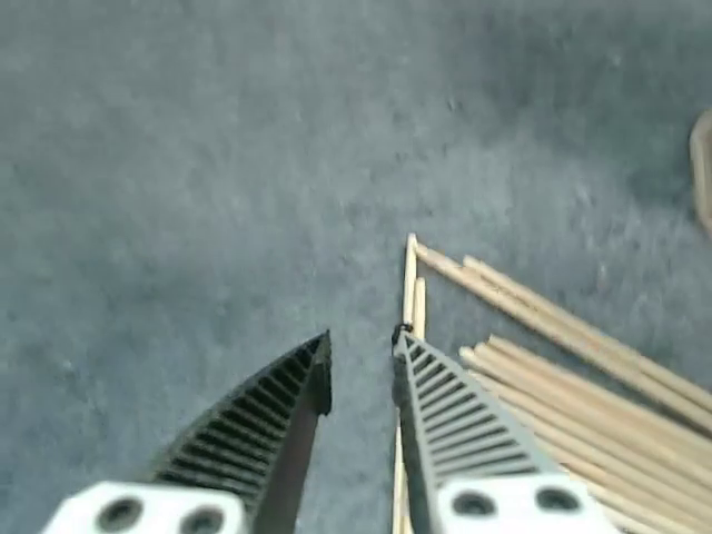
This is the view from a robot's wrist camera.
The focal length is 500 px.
Which is at less depth: the loose chopsticks located at column 552, row 371 or the point at column 451, row 104?
A: the loose chopsticks located at column 552, row 371
B: the point at column 451, row 104
A
Which is at less depth: the point at column 500, row 454 or the grey tabletop located at column 167, row 167?
A: the grey tabletop located at column 167, row 167
B: the point at column 500, row 454
B
Which is at less depth: the point at column 12, row 57 or the point at column 322, row 197?
A: the point at column 12, row 57
B: the point at column 322, row 197
B
